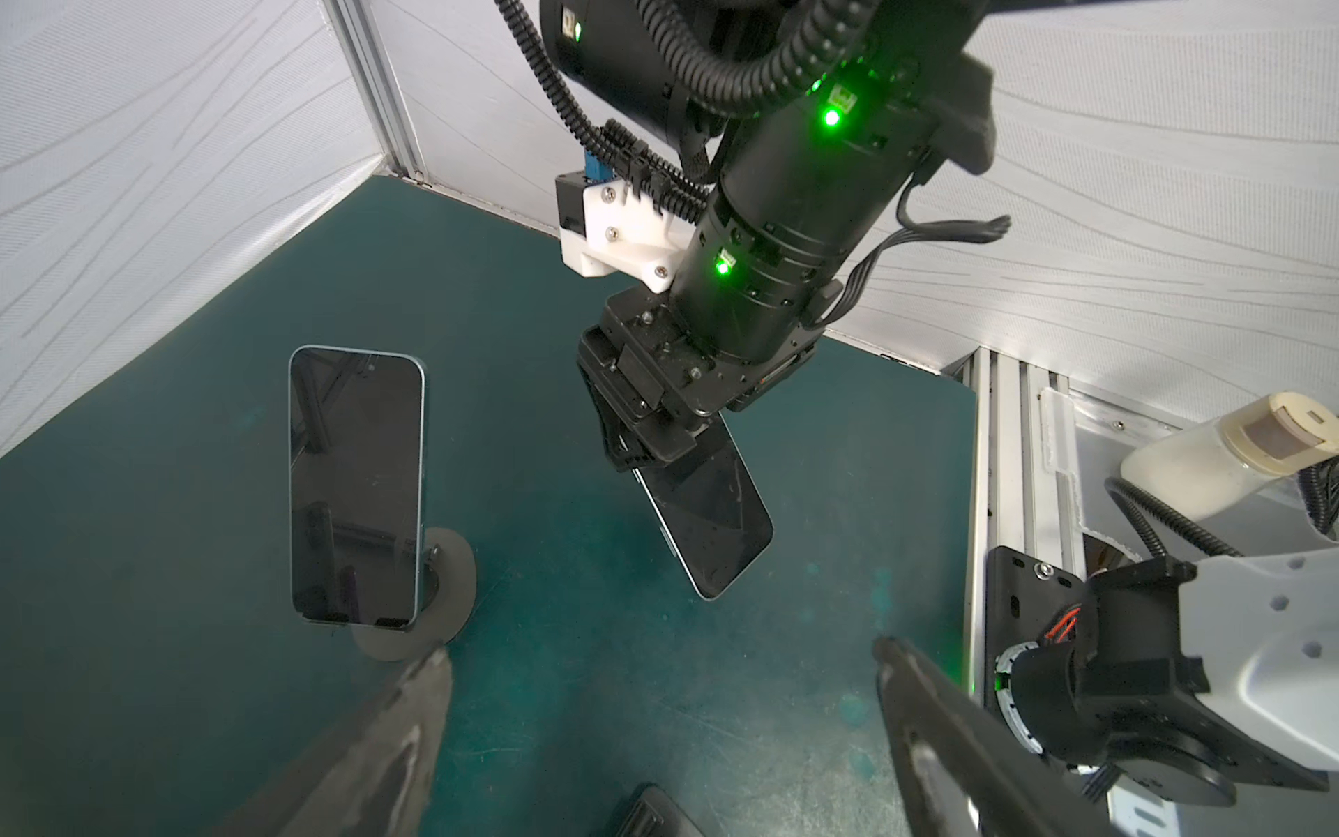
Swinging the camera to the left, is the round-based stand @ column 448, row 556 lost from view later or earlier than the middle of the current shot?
Later
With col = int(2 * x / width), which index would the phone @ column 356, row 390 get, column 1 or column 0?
Column 0
